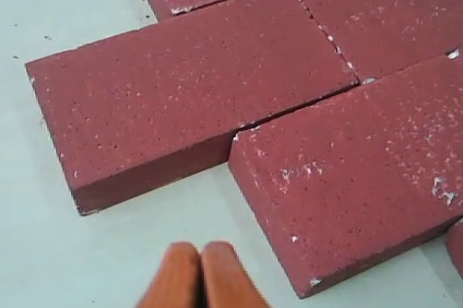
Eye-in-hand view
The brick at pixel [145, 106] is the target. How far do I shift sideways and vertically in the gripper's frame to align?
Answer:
3.9 centimeters left, 4.6 centimeters down
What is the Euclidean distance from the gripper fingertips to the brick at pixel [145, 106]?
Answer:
29.8 centimeters
